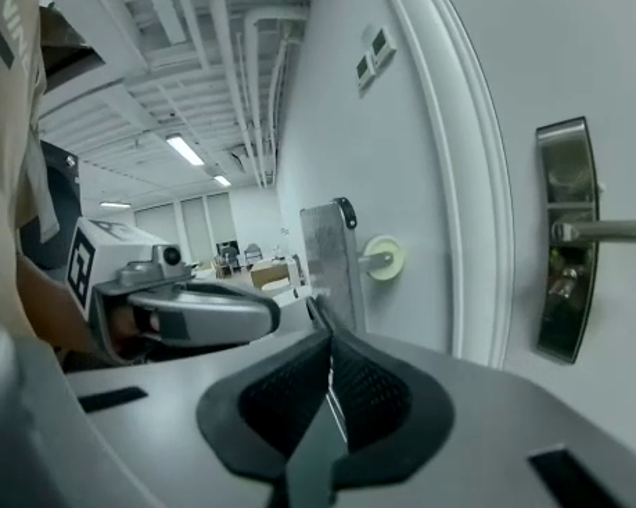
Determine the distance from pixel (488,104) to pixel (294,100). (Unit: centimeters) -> 161.9 cm.
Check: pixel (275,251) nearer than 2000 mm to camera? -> No.
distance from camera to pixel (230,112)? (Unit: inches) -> 83.7 in.
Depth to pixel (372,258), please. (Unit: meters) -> 0.509 m.
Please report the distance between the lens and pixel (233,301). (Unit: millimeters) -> 128 mm.
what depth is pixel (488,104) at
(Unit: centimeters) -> 21.4 cm.
